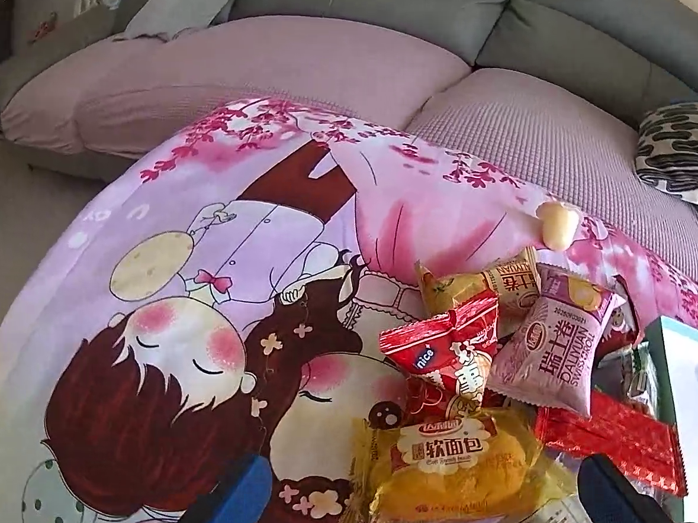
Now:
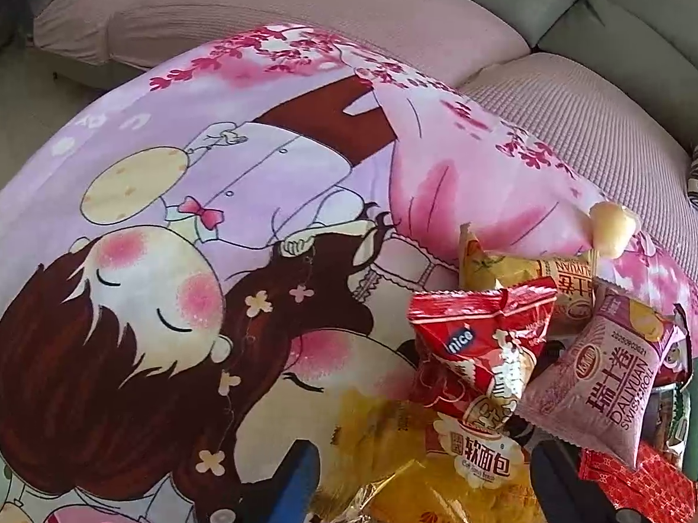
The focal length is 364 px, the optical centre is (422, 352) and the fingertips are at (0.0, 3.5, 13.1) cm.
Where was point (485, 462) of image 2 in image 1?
[455, 449]
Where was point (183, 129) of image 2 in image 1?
[181, 214]
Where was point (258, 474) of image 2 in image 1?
[289, 473]
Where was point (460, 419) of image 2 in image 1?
[439, 420]
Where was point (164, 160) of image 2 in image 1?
[172, 243]
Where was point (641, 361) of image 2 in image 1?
[582, 329]
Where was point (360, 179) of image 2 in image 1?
[332, 232]
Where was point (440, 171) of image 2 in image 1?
[396, 211]
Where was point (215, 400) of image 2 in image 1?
[250, 421]
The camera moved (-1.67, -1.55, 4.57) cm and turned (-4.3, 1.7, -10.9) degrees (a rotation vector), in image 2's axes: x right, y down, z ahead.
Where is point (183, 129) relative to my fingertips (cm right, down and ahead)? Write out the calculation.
Match in image 1: (181, 214)
Lens distortion: too large to triangulate
Depth ≈ 16.0 cm
Right of the camera ≈ -15.0 cm
Down from the camera ≈ -14.0 cm
Offset = (right, down, depth) - fingertips = (-15.0, -14.0, 16.0) - (0.0, 3.5, 13.1) = (-15.0, -17.5, 2.9) cm
Would closing now pinch that exact spot? no
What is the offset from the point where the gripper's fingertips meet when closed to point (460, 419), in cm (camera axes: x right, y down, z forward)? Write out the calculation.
Match in image 1: (439, 420)
Lens distortion: small
With the camera's turn undone = (439, 420) rotated by (4.3, -1.7, 10.9) degrees = (418, 393)
Parallax in x = 418 - 460 = -42 px
Pixels from centre = 418 - 422 = -4 px
Depth = (focal length * move right - pixels from centre * move ahead) / parallax = (364 * (-1.67) - (-4) * 4.57) / (-42) = (-607.88 - (-18.28)) / (-42) = -589.6 / (-42) = 14.0 cm
Right of the camera = (x - centre x) * depth / focal length = (460 - 422) * 14.0 / 364 = 1.5 cm
Down from the camera = (y - centre y) * depth / focal length = (419 - 352) * 14.0 / 364 = 2.6 cm
Offset = (right, down, depth) - fingertips = (1.5, 2.6, 14.0) - (0.0, 3.5, 13.1) = (1.5, -0.9, 0.9) cm
Would closing now pinch that exact spot? maybe
